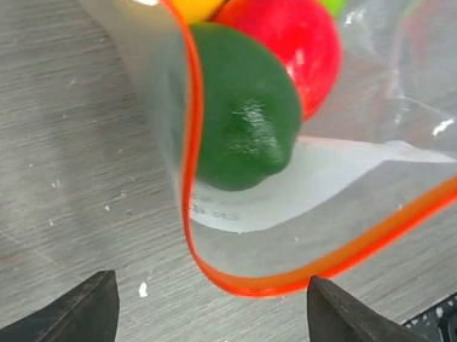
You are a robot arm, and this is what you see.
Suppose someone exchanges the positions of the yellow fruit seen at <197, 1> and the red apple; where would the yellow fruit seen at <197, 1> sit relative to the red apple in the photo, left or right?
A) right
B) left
A)
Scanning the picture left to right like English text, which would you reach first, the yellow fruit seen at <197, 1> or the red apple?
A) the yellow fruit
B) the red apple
A)
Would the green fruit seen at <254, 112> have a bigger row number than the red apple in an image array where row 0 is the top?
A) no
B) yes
B)
